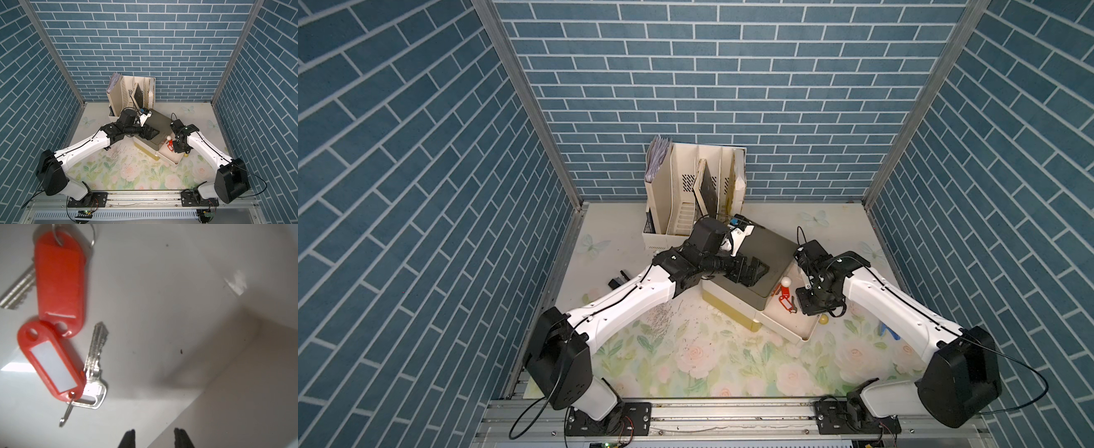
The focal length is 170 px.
To get my fingers lined up with the keys at (61,282), which way and how far do I move sideways?
(A) right 51 mm
(B) left 51 mm
B

Give me the depth of the keys at (61,282).
(A) 20 mm
(B) 94 mm
(C) 43 mm
(D) 9 mm
B

Teleop check: in the wrist view, should I jog up or down to line up with the keys at (61,282), and how far?
(A) up 72 mm
(B) down 72 mm
A

